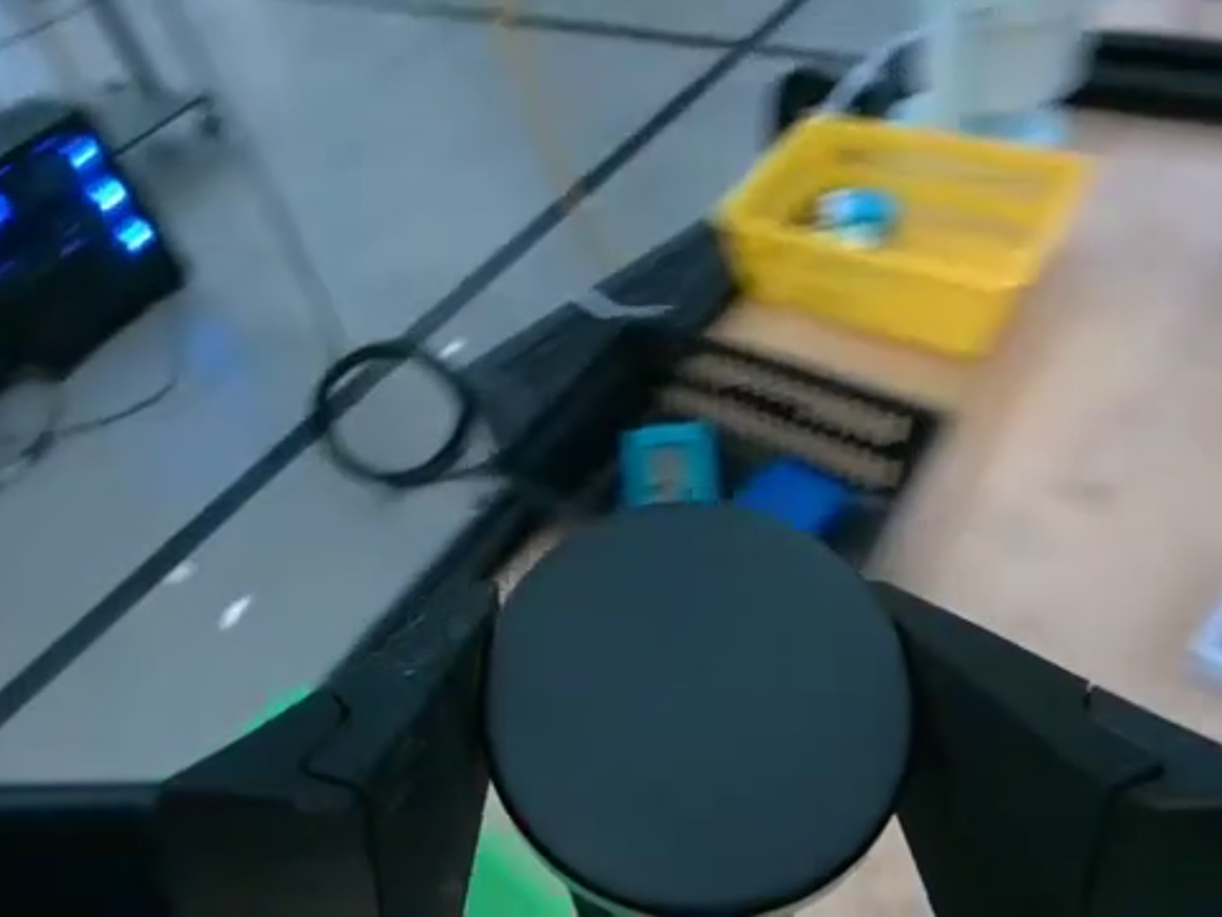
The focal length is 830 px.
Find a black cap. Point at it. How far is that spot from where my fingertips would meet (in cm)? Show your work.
Where the fingertips would meet: pixel (674, 612), depth ≈ 11.0 cm
Black cap: pixel (698, 689), depth ≈ 8.4 cm
Forward = object depth - fingertip depth = 8.4 - 11.0 = -2.6 cm
Right of the fingertips ≈ 0.0 cm
Down from the fingertips ≈ 0.3 cm
Total distance = √(forward² + right² + down²) = √((-2.6)² + 0.0² + 0.3²) = 2.6 cm
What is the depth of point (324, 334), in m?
1.939
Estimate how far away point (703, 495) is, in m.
0.361
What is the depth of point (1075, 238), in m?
0.451
